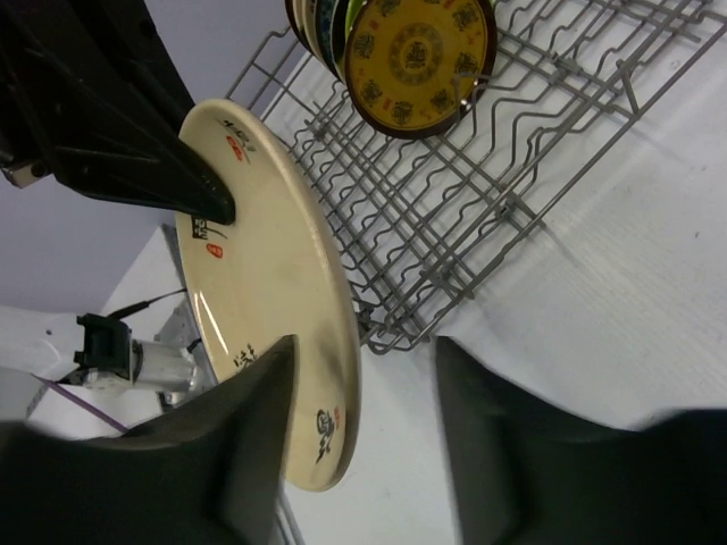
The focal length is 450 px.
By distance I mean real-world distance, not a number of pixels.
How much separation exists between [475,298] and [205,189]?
0.893ft

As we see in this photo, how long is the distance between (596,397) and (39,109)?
1.184 ft

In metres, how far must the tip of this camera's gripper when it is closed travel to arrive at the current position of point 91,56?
0.148

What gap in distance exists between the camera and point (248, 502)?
0.087 metres

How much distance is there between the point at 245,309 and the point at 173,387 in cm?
46.5

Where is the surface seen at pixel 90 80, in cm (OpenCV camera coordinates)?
(-10.4, -7.3, 16.5)

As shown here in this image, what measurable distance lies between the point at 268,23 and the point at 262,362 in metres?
0.674

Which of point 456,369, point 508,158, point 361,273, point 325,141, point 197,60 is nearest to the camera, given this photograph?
point 456,369

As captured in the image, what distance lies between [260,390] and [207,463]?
0.032m

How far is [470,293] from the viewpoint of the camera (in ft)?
1.302

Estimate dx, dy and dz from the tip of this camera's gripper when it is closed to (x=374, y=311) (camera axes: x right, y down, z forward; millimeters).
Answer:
(7, 14, 310)

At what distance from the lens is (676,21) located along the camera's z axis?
34.8 cm

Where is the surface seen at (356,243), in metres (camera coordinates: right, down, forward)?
(-0.014, -0.035, 0.494)

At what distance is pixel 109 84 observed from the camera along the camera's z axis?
16.9 centimetres

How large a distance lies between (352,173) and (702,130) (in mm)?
335

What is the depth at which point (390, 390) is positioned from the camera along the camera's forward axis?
427 mm

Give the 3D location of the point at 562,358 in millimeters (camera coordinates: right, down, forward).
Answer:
(148, 63, 339)

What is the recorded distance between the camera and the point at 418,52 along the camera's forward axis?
16.29 inches

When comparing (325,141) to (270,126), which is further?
(270,126)

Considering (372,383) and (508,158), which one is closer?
(508,158)

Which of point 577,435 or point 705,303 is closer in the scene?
point 577,435

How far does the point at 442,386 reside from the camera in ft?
0.419

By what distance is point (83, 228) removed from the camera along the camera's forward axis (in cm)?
74.7

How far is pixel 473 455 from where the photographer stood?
0.304ft

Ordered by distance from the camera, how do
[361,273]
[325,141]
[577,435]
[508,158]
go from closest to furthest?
[577,435] < [508,158] < [361,273] < [325,141]

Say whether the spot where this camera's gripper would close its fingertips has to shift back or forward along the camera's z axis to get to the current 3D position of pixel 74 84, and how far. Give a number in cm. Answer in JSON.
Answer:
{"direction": "forward", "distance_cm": 2.0}

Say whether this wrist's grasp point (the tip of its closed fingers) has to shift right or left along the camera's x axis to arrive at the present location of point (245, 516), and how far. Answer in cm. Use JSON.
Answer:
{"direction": "left", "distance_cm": 2.2}
